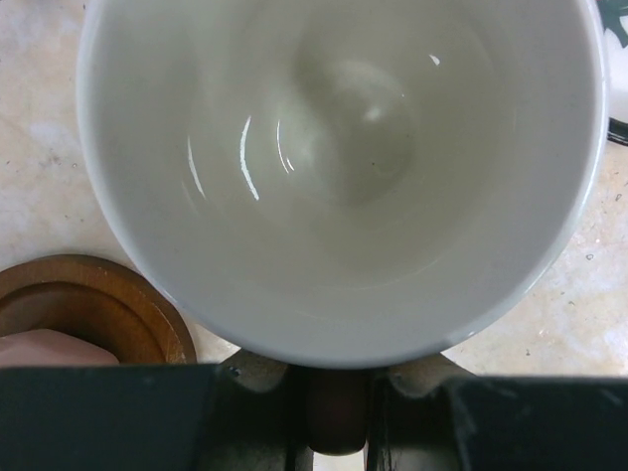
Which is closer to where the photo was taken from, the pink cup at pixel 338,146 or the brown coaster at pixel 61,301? The pink cup.
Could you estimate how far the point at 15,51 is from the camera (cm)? 18.3 cm.
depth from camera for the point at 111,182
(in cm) 6.9 cm.
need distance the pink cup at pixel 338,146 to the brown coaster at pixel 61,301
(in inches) 5.6 in.
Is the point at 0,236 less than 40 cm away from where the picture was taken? Yes.
